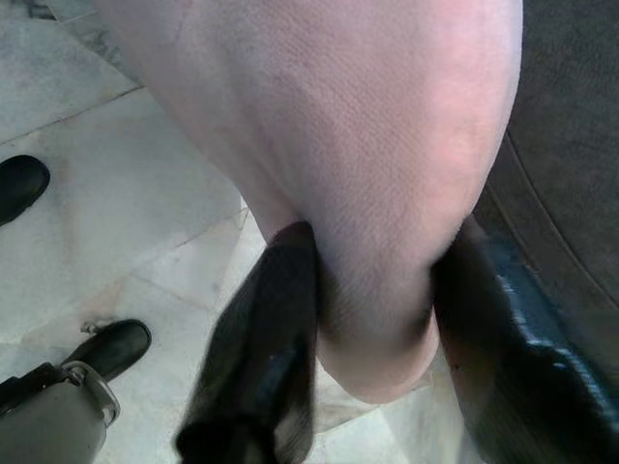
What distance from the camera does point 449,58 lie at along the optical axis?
6.5 centimetres

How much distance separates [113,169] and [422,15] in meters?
0.657

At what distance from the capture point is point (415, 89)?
0.065 metres

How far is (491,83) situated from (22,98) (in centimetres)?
72.5

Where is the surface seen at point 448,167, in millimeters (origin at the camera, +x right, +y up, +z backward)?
(24, 10, -67)

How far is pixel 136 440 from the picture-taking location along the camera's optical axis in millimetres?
598

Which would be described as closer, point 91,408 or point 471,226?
point 471,226

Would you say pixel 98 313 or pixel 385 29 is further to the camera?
pixel 98 313

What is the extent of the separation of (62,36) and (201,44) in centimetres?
71.0

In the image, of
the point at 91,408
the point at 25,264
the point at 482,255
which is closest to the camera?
the point at 482,255

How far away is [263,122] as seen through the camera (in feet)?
0.256

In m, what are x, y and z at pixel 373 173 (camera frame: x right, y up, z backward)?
(0.011, 0.009, -0.068)

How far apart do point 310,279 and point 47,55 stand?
0.737 m

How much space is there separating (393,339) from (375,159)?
0.039 meters

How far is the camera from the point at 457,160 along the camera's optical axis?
68 mm

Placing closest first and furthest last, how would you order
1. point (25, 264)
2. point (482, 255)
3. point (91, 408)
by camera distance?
point (482, 255) → point (91, 408) → point (25, 264)

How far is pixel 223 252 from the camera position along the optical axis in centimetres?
66.3

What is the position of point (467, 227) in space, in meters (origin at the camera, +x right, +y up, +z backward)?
(0.029, -0.001, -0.071)

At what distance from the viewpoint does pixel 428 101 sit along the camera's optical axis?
2.57 inches

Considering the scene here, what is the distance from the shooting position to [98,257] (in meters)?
0.610

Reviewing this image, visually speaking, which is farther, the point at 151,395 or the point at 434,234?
the point at 151,395

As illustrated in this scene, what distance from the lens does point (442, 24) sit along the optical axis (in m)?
0.063
